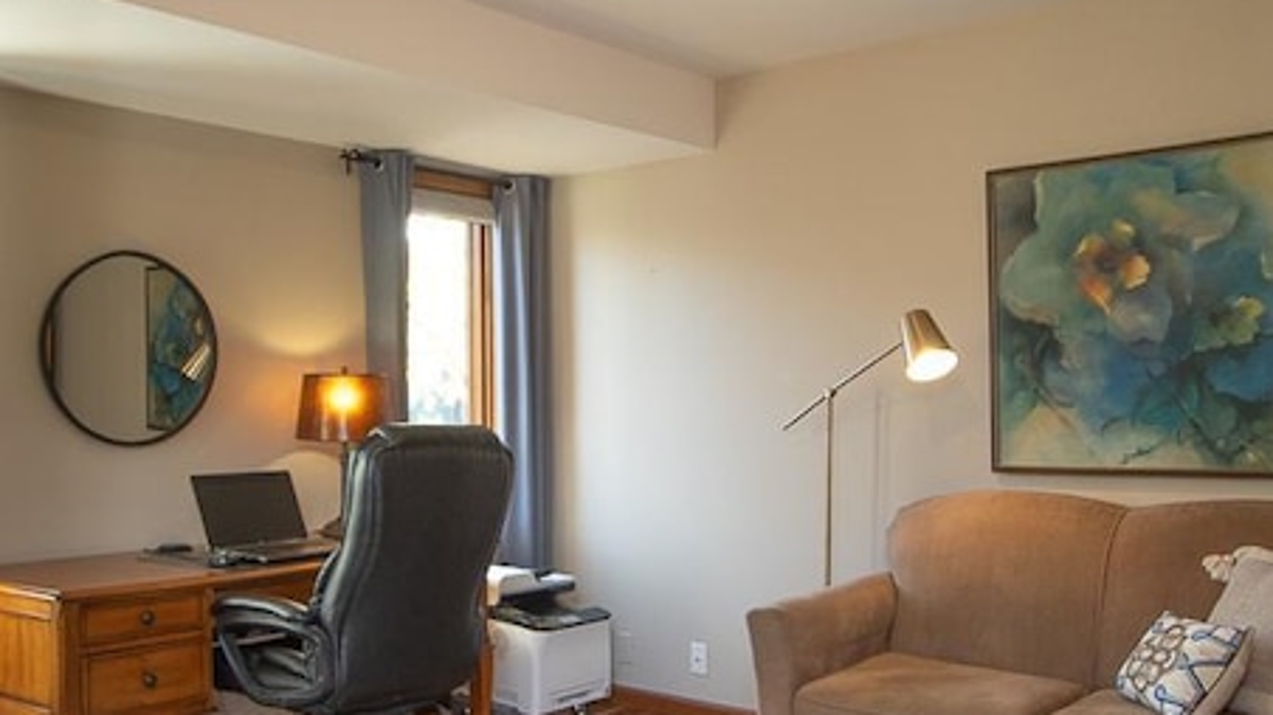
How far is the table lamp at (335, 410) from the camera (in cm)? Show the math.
Edge pixels: (297, 410), (386, 410)
Actual span ≈ 31.4 cm
Span in pixels = 386 - 297 = 89 px
Focal length ≈ 1260 px
Distance = focal length × actual span / span in pixels = 1260 × 31.4 / 89 = 444.5 cm
